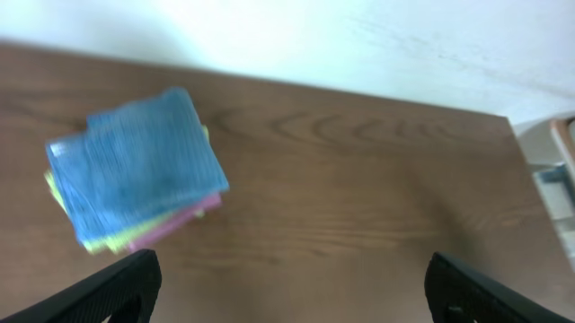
Q: How far is the blue cloth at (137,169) laterally from where the fingertips are, in centimetres? Tell me briefly.
A: 16.5 centimetres to the left or so.
Q: In the direction the fingers point, how far is the blue cloth ahead of the jaws, in centimetres? Tell me briefly.
A: Estimated 20.7 centimetres.
